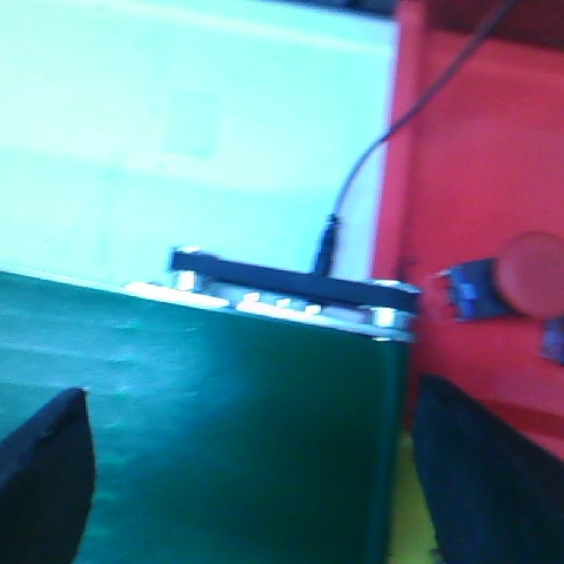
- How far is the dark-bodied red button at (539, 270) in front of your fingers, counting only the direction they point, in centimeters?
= 13.6
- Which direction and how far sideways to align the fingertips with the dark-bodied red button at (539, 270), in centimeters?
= 12.1 to the right
